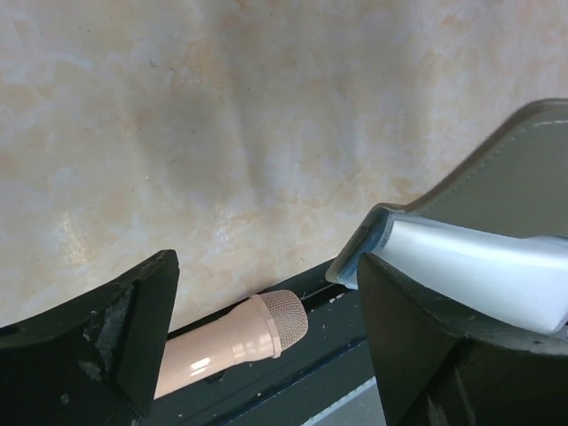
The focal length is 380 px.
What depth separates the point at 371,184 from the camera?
341 mm

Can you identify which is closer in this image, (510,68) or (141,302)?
(141,302)

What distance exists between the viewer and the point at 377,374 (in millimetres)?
123

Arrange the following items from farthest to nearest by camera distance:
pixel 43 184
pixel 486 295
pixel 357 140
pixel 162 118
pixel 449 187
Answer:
pixel 357 140 > pixel 162 118 > pixel 43 184 > pixel 486 295 > pixel 449 187

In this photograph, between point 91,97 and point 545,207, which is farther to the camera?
point 91,97

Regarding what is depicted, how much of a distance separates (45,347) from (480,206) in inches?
4.38

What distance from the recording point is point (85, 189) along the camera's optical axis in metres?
0.217

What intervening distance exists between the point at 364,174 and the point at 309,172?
2.31 inches

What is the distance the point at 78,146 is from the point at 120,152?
23 mm

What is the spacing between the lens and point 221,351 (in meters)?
0.269

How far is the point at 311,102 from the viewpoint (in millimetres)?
286

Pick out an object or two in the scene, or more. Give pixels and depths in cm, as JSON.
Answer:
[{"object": "peach toy microphone", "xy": [236, 342], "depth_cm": 27.2}]

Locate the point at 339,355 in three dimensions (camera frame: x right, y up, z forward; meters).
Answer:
(0.052, -0.136, 0.369)

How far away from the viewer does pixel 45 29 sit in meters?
0.188

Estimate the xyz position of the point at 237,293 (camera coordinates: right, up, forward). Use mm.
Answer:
(-36, -62, 294)

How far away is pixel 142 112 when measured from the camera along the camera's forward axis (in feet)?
0.734

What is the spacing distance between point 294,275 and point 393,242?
0.179m

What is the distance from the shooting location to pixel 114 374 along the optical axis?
3.48 inches
